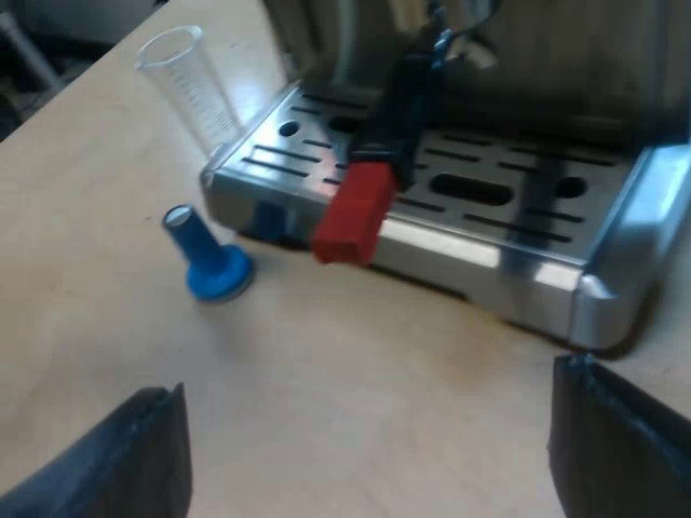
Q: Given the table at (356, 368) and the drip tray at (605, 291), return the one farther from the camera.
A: table
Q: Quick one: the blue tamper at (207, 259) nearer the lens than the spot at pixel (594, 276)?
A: No
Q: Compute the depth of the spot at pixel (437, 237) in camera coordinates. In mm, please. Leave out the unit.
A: 394
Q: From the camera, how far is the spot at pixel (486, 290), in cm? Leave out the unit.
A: 38.6
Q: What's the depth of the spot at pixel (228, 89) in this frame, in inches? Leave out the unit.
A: 27.0
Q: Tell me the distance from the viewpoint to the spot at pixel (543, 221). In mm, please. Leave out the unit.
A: 375
